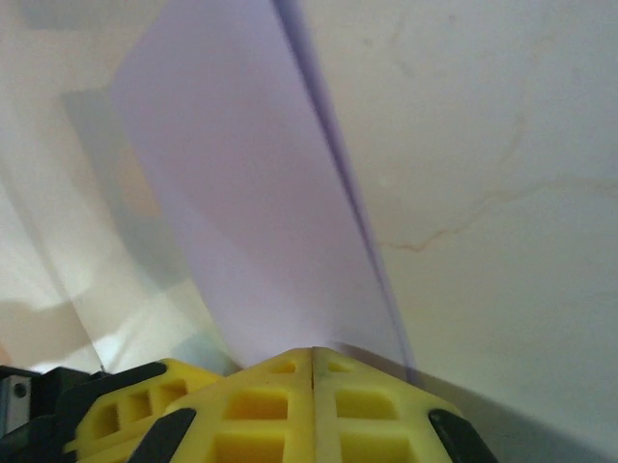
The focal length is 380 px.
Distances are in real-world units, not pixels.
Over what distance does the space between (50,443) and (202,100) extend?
0.419 ft

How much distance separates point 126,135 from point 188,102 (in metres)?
0.059

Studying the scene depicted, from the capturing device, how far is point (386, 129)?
64mm

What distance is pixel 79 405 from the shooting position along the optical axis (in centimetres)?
13.9

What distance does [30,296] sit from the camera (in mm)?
646

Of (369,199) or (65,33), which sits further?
(65,33)

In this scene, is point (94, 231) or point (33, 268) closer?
point (94, 231)

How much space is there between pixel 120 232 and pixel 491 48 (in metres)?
0.219

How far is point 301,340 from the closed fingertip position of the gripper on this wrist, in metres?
0.018

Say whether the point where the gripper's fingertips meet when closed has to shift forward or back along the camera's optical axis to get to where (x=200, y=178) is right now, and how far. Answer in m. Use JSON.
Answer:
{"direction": "forward", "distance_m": 0.026}

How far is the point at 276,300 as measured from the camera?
0.114 metres

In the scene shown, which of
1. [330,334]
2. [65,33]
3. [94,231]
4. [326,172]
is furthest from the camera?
[94,231]

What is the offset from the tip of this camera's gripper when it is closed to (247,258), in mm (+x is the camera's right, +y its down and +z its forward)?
(-20, -26, 23)

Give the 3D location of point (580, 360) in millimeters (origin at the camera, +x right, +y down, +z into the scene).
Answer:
(40, 19, 55)

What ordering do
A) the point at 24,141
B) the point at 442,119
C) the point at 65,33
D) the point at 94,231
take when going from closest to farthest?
the point at 442,119
the point at 65,33
the point at 94,231
the point at 24,141

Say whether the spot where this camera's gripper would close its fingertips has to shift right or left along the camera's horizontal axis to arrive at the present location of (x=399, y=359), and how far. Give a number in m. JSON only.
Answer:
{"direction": "right", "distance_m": 0.019}

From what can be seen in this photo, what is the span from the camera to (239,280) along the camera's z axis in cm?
12.7

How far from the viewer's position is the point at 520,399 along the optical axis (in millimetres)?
65

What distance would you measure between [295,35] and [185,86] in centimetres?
4.7

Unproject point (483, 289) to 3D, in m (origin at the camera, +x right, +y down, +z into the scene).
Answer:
(0.029, 0.010, 0.062)

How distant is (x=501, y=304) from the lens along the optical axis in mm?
61

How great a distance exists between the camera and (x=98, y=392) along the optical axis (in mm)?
143

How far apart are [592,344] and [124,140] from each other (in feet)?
0.541

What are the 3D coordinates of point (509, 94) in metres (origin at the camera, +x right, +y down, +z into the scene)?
(0.026, -0.018, 0.048)

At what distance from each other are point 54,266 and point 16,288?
2.56 inches

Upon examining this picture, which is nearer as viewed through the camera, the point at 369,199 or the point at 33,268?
the point at 369,199

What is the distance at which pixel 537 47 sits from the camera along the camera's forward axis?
0.044 meters
